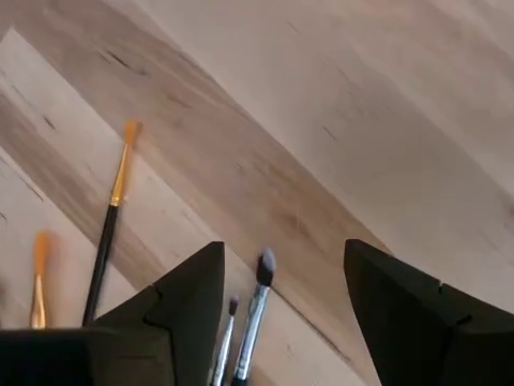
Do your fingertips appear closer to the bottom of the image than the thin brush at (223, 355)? No.
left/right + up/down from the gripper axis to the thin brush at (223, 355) The gripper should go 24 mm left and 58 mm down.
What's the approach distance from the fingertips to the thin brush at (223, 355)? About 15 mm along the axis.
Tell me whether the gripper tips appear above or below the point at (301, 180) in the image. The gripper tips appear below the point at (301, 180) in the image.
